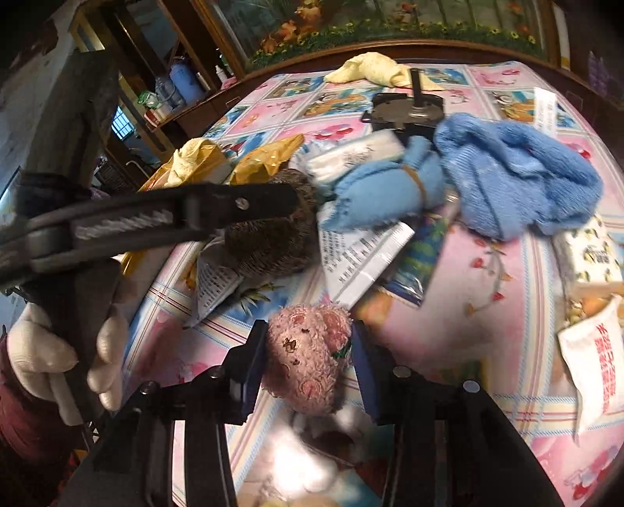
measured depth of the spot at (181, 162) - 270 mm
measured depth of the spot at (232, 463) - 103 mm
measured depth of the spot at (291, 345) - 104 mm
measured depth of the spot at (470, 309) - 110 mm
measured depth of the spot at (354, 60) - 308 mm
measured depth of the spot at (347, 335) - 111 mm
